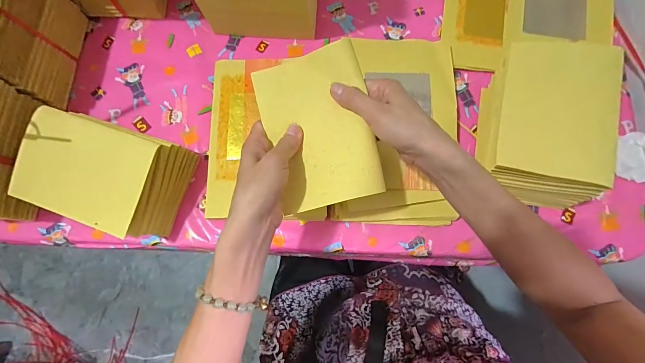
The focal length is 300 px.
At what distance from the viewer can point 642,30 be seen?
1.475ft

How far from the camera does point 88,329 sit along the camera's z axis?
42.86 inches

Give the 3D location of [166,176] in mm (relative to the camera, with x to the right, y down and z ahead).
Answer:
(-197, -6, 386)

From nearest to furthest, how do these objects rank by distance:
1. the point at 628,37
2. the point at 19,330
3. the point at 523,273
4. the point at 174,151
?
the point at 523,273 < the point at 174,151 < the point at 628,37 < the point at 19,330

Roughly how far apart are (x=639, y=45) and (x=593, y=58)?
200mm

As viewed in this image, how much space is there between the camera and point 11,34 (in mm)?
371

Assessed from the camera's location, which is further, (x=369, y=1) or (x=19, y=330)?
(x=19, y=330)

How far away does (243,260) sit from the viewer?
0.28 metres

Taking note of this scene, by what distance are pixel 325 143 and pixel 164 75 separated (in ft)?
1.04

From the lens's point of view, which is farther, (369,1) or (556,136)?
(369,1)

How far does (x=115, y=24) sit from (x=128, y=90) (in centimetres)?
12.4

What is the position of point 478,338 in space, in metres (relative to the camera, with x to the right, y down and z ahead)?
(0.218, 0.218, 0.425)

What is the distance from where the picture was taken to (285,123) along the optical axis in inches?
12.99

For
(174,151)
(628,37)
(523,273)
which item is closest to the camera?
(523,273)

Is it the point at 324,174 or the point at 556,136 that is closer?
the point at 324,174

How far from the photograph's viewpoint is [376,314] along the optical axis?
477 mm

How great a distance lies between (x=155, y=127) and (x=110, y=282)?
3.196 feet

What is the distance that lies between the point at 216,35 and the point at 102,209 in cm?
30.9

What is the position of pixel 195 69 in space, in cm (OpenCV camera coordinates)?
(-19.7, -17.5, 47.3)

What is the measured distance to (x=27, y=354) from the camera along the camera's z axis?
3.508 feet

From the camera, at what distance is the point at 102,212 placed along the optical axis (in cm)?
35.6

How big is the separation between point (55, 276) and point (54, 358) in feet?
0.92

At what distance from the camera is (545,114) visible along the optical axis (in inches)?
16.03
